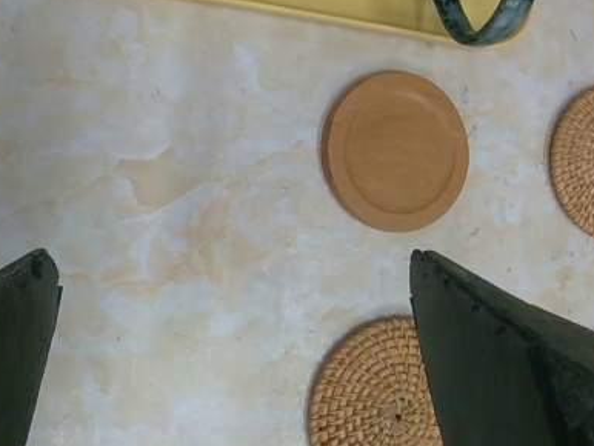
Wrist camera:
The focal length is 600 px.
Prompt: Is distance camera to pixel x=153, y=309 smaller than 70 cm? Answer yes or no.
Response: yes

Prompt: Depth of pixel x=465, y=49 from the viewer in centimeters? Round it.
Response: 36

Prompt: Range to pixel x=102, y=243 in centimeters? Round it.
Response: 29

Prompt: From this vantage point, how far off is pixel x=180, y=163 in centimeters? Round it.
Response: 30

